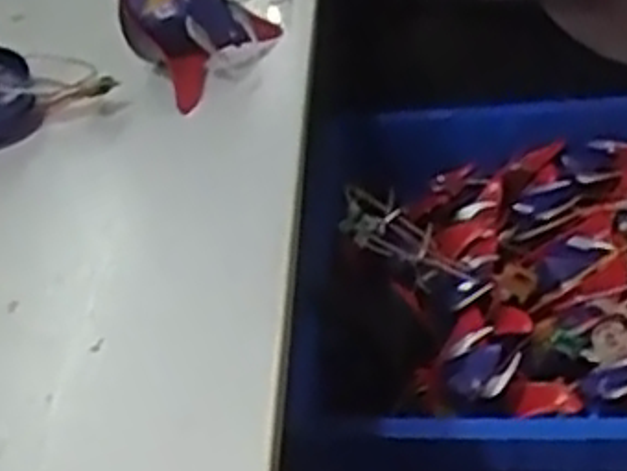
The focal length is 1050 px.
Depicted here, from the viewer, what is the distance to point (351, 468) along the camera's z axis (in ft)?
2.42

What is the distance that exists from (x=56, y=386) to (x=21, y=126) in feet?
0.81

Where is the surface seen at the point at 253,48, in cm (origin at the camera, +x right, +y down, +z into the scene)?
(-4.3, -13.1, 77.1)

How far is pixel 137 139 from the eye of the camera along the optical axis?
0.69 m

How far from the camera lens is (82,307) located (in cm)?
53.8

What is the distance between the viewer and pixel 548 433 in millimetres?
630

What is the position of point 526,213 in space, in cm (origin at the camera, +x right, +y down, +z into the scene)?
(17.1, -1.6, 85.7)

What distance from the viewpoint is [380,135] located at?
949mm

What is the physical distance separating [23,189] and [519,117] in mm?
489

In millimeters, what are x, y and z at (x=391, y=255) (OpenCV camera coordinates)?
(59, 17, 799)

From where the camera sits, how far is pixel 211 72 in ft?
2.42

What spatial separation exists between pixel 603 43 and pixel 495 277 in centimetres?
30.7

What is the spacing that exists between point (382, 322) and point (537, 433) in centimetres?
20.2

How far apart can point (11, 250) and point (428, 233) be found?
34.9 cm

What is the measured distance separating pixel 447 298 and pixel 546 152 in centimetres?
21.5

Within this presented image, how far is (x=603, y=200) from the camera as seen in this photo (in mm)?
862

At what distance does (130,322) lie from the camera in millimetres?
521

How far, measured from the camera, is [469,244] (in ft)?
2.70
